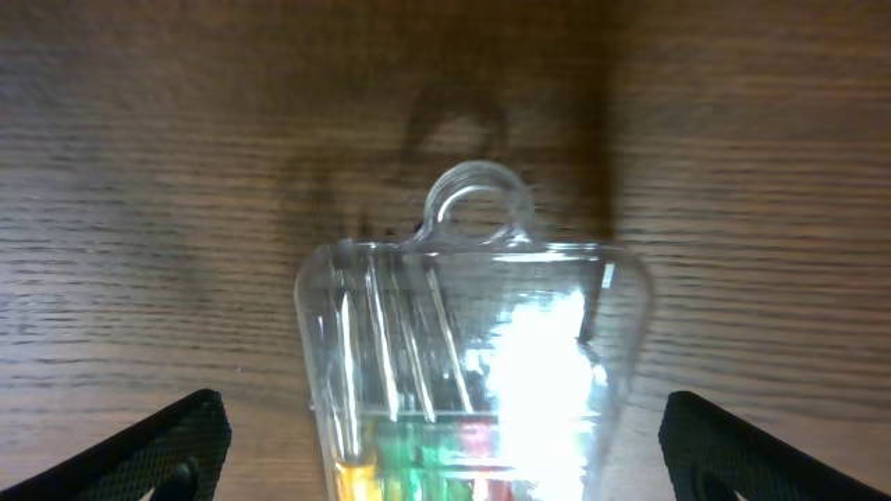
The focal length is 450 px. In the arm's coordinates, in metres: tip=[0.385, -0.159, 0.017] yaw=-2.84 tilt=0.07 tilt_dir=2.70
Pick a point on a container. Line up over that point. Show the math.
Container: at (471, 333)
Going straight down, the gripper lands at: (436, 347)
Error right in the picture ≈ 0.008 m
Error up in the picture ≈ 0.004 m
Picture right, in the arm's axes = (cos(yaw), sin(yaw)) = (cos(-2.84), sin(-2.84)) = (-0.955, -0.297)
Picture up, in the arm's axes = (-sin(yaw), cos(yaw)) = (0.297, -0.955)
Move = error right × picture right + error up × picture up = 0.008 × (-0.955, -0.297) + 0.004 × (0.297, -0.955) = (-0.006, -0.006) m
Target = tip + move = (0.385, -0.159) + (-0.006, -0.006) = (0.379, -0.165) m
Length of the move = √((-0.006)² + (-0.006)²) = 0.008 m
Lined up before the move (within 0.02 m)? 0.008 < 0.02, so yes
